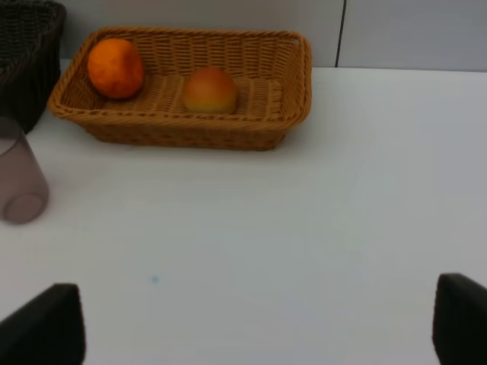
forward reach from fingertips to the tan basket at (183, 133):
15.7 inches.
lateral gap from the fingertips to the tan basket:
2.7 inches left.
